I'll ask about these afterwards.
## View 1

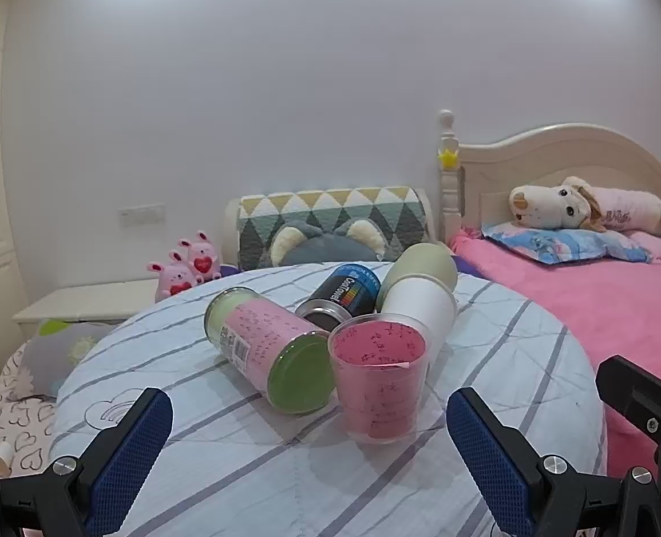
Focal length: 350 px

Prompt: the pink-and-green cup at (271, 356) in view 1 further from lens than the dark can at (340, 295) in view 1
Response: Nope.

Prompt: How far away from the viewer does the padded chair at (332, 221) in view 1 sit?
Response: 47.0 inches.

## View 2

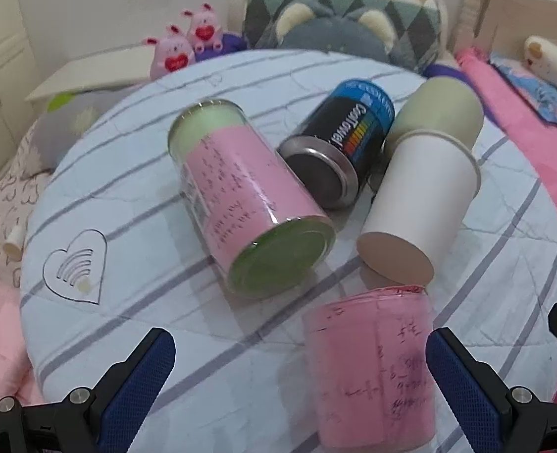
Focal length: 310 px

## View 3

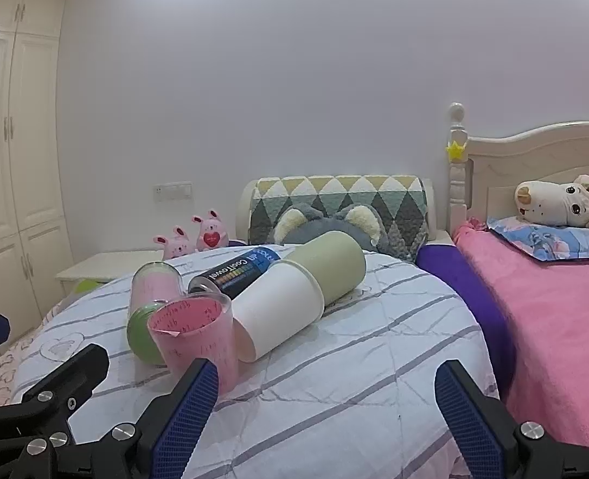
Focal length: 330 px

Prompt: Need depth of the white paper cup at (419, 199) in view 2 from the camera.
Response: 6.4 inches.

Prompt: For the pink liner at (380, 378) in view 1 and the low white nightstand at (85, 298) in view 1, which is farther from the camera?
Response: The low white nightstand.

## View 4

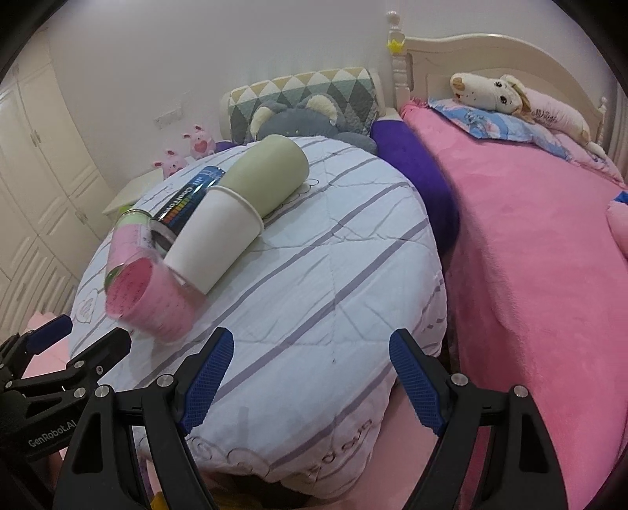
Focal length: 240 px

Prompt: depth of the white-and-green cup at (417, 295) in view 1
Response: 11.5 inches.

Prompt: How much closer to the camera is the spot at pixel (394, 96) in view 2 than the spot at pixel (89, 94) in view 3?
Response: 48.2 inches.

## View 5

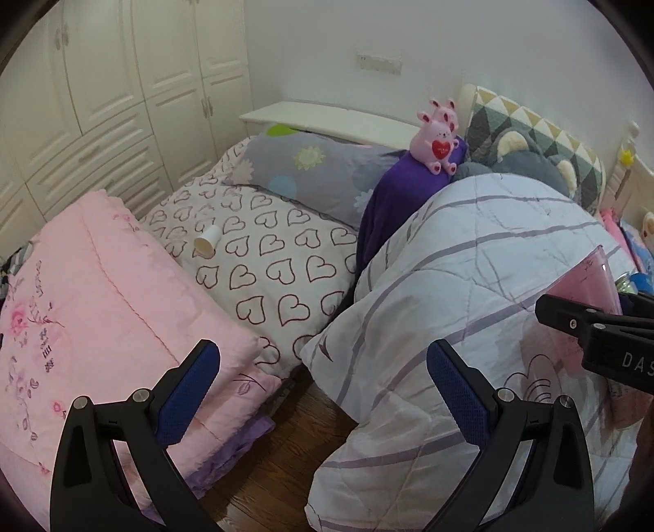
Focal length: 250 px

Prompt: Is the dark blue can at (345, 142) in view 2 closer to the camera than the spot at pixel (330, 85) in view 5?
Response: Yep.

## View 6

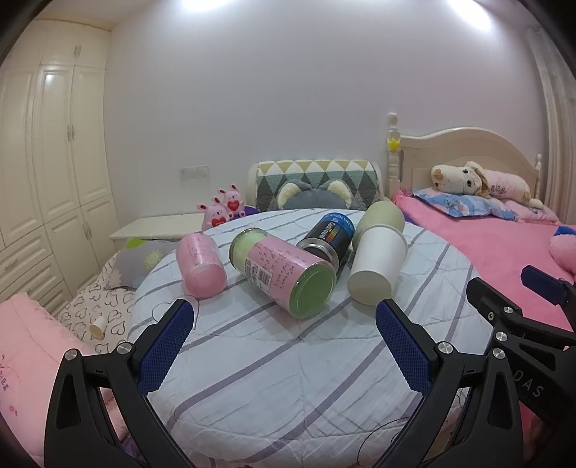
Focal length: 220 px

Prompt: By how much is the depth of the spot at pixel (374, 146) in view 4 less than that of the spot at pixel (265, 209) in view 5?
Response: 6.8 inches.

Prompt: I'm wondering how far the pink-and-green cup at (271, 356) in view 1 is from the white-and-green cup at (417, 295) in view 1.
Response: 5.4 inches.

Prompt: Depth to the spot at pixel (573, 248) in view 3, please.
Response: 31.0 inches.

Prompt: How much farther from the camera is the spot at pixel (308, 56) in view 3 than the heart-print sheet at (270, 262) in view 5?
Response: 20.6 inches.

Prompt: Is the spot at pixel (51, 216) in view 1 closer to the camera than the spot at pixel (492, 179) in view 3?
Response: Nope.

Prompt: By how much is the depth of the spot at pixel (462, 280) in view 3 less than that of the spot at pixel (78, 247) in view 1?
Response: 25.6 inches.

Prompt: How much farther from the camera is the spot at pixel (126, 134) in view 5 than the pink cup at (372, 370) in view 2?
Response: 31.2 inches.

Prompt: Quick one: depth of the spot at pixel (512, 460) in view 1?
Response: 2.7 inches.

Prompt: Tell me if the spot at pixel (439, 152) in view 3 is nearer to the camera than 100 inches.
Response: Yep.

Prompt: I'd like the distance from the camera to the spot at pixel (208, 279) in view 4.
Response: 7.9 inches.

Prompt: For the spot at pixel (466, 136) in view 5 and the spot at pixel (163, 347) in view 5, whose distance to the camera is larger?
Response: The spot at pixel (466, 136) in view 5.

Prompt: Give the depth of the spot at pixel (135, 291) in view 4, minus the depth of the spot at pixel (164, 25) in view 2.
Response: -36.1 inches.

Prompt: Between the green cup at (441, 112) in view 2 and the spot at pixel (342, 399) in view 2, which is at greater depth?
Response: The green cup at (441, 112) in view 2.

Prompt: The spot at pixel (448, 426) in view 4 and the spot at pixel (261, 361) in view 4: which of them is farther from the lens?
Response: The spot at pixel (261, 361) in view 4.

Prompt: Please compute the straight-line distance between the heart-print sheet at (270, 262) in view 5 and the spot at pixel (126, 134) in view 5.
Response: 45.2 inches.

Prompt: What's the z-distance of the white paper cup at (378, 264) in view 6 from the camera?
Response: 8.7 inches.

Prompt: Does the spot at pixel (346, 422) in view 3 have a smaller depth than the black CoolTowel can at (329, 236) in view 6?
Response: Yep.

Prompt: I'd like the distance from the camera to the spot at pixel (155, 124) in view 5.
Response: 40.1 inches.

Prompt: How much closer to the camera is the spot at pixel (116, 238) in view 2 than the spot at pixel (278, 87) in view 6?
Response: 35.2 inches.

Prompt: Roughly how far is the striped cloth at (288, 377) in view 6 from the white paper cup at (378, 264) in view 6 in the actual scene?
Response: 5.7 inches.

